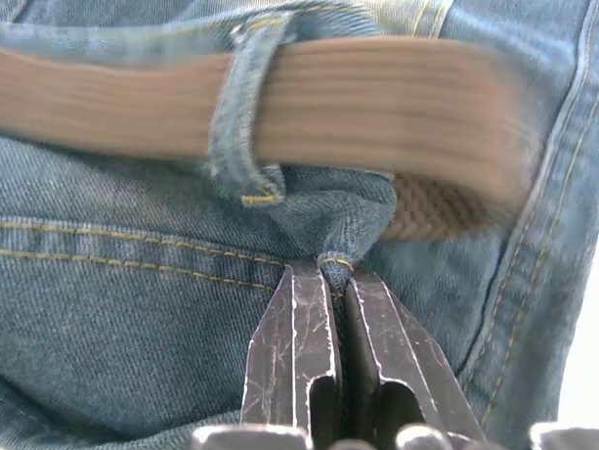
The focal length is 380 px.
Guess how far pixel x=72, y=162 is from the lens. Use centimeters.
10.6 cm
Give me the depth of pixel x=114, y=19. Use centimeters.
16.3 cm
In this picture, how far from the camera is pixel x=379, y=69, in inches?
3.5 in
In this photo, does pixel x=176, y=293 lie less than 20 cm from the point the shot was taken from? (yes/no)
yes
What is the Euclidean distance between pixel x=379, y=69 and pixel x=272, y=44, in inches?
1.1 in
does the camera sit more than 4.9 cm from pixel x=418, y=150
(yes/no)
yes
